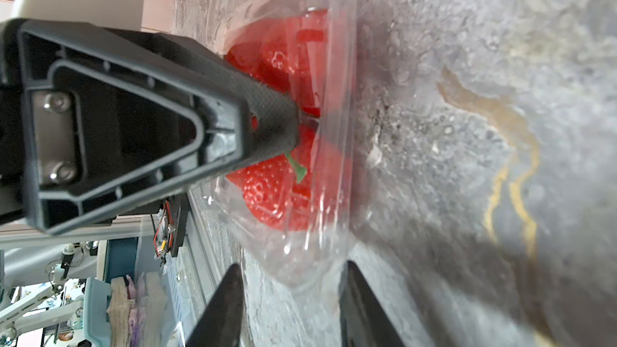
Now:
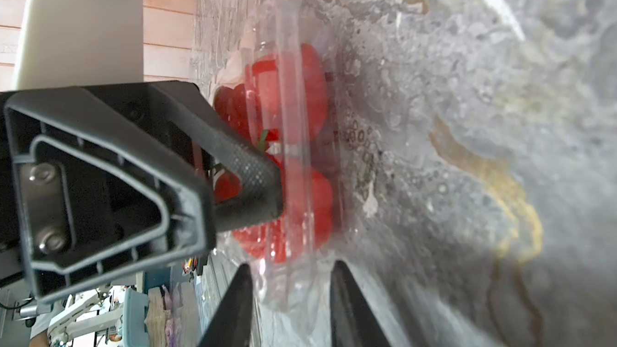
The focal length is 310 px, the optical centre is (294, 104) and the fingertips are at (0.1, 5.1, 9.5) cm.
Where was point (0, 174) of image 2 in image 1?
[6, 103]
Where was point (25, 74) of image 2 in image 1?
[29, 8]
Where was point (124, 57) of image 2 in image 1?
[127, 6]
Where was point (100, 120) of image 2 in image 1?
[124, 48]
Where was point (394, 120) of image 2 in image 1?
[402, 76]
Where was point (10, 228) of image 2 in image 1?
[13, 159]
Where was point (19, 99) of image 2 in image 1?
[34, 24]
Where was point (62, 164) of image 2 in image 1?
[77, 94]
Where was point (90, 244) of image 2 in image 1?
[104, 174]
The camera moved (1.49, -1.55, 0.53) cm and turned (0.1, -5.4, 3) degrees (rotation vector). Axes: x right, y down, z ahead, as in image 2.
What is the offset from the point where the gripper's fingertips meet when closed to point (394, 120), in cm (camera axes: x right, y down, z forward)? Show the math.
Same point in image 1: (402, 76)
Lens distortion: small
Without the rotation = (402, 76) rotated by (-0.1, 5.4, -3) degrees = (434, 69)
Shift in y = 69 - 120 = -51 px
Pixels from centre = 69 - 104 = -35 px
Depth = (focal length · move down - pixels from centre · move ahead) / shift = (310 · (-1.55) - (-35) · 0.53) / (-51) = (-480.5 - (-18.55)) / (-51) = -461.95 / (-51) = 9.1 cm
Right of the camera = (x - centre x) · depth / focal length = (394 - 294) · 9.1 / 310 = 2.9 cm
Down from the camera = (y - centre y) · depth / focal length = (120 - 104) · 9.1 / 310 = 0.5 cm
Offset = (right, down, depth) - fingertips = (2.9, 0.5, 9.1) - (0.1, 5.1, 9.5) = (2.8, -4.6, -0.4) cm
Between the fingers? no
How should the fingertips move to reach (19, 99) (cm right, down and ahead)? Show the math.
Same point in image 1: (34, 24)
Lens distortion: small
Without the rotation = (34, 24) rotated by (-0.1, 5.4, -3) degrees = (77, 42)
Shift in x = 77 - 19 = 58 px
Pixels from centre = 77 - 294 = -217 px
Depth = (focal length · move right - pixels from centre · move ahead) / shift = (310 · 1.49 - (-217) · 0.53) / 58 = (461.9 - (-115.01)) / 58 = 576.91 / 58 = 9.9 cm
Right of the camera = (x - centre x) · depth / focal length = (19 - 294) · 9.9 / 310 = -8.8 cm
Down from the camera = (y - centre y) · depth / focal length = (99 - 104) · 9.9 / 310 = -0.2 cm
Offset = (right, down, depth) - fingertips = (-8.8, -0.2, 9.9) - (0.1, 5.1, 9.5) = (-8.9, -5.3, 0.4) cm
Between the fingers? no
